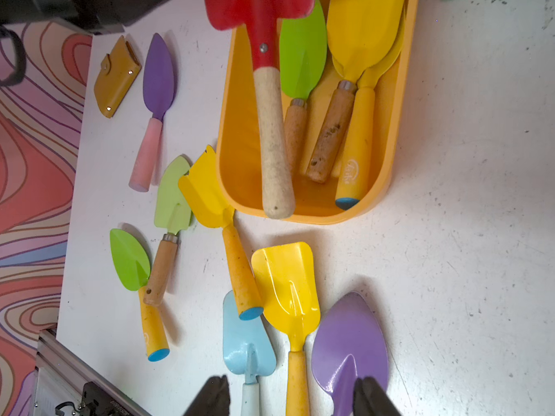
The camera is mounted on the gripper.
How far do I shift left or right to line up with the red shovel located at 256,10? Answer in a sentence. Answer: For the fingers to line up with the red shovel located at 256,10, the hand should shift 3 centimeters left.
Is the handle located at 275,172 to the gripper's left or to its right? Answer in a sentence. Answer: Aligning the TCP with the handle located at 275,172 requires a shift to the left.
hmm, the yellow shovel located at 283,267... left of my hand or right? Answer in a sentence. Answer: Horizontally, the yellow shovel located at 283,267 is offset from the gripper to the left.
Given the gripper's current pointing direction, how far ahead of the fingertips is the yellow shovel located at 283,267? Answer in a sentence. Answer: For the fingertips to be even with the yellow shovel located at 283,267, the arm must advance 18 centimeters.
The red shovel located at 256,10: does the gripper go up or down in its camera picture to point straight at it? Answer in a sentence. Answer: Seen from the hand camera, aiming at the red shovel located at 256,10 calls for a shift up.
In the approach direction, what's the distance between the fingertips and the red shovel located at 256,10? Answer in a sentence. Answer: In the pointing direction, the distance still to close between the jaws and the red shovel located at 256,10 is 15 centimeters.
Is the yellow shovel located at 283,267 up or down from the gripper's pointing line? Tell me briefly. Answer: You'd move down.
